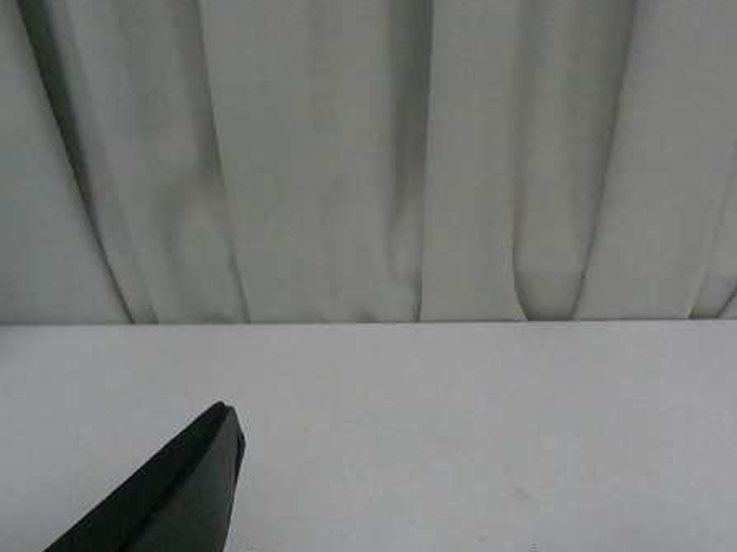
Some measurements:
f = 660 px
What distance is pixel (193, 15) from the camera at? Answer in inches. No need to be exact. about 16 in
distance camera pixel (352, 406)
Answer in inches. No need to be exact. about 19 in
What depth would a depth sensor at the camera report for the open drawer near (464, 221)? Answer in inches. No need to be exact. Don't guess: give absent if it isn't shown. absent
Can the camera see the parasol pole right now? no
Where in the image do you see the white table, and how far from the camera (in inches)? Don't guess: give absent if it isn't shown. (439, 434), 18 in
